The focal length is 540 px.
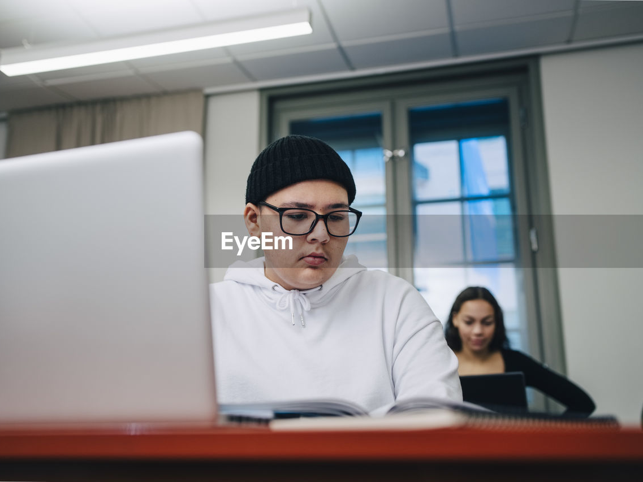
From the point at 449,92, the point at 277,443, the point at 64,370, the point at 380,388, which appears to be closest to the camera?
the point at 277,443

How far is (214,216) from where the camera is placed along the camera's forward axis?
11.4 ft

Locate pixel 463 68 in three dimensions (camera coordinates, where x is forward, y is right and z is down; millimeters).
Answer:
(3317, 862, -1048)

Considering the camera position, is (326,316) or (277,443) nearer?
(277,443)

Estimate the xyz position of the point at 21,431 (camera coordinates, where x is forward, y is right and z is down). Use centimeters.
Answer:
(47, -26, 17)

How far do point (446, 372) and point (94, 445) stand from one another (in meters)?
0.66

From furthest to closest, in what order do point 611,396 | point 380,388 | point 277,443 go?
point 611,396, point 380,388, point 277,443

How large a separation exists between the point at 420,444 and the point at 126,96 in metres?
3.80

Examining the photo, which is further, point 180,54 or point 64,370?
point 180,54

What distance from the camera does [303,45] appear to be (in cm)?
313

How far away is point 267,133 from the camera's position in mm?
3612

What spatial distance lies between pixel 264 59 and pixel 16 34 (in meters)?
1.36

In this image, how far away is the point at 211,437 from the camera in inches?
16.3

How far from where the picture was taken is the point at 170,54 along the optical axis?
3.12 meters

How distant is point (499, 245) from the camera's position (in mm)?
3128

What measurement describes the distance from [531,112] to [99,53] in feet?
7.92

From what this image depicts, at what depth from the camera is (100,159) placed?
1.74 feet

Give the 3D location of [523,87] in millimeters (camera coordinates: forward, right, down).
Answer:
(3270, 1207, -917)

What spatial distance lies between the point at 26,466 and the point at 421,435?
329mm

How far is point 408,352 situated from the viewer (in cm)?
105

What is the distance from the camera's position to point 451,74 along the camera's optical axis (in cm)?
335

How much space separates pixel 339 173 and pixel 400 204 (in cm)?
217
